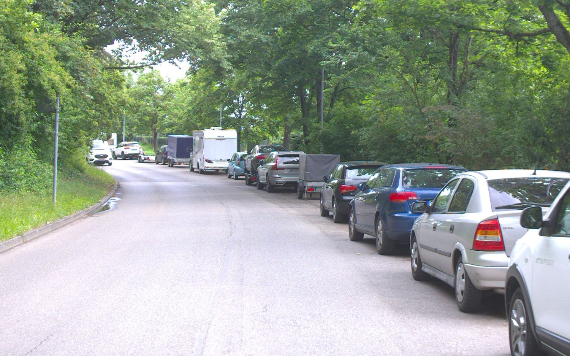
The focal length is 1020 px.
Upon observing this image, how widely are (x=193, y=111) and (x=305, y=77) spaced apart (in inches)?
1339

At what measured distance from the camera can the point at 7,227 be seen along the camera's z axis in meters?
17.8

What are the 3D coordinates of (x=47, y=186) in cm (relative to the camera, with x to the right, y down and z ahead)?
(-647, 32, 2795)

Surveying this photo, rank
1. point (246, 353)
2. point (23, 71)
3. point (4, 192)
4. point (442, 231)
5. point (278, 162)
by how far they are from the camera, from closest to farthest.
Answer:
point (246, 353), point (442, 231), point (23, 71), point (4, 192), point (278, 162)

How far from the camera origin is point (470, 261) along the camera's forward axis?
32.5 feet

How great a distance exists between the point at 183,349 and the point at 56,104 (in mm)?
17656

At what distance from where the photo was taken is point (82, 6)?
3336 centimetres

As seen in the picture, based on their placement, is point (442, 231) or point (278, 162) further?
point (278, 162)

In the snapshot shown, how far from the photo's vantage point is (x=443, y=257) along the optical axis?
11.2m

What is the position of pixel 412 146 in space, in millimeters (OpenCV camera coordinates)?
(4012, -859, 31497)

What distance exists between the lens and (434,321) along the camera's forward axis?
978cm

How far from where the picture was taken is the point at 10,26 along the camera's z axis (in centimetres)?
2134

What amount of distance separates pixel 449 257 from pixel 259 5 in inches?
1324

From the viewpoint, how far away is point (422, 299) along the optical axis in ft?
36.9

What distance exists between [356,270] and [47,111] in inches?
529

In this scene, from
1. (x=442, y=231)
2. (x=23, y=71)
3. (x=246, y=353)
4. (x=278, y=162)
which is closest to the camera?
(x=246, y=353)

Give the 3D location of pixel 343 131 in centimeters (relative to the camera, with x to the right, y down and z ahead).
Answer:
(243, -171, 4059)

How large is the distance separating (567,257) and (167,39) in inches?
1410

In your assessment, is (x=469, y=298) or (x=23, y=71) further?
(x=23, y=71)

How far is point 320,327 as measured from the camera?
942cm

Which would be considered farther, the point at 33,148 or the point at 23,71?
the point at 33,148

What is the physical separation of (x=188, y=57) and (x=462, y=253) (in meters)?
35.7

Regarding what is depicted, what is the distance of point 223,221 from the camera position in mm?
24116
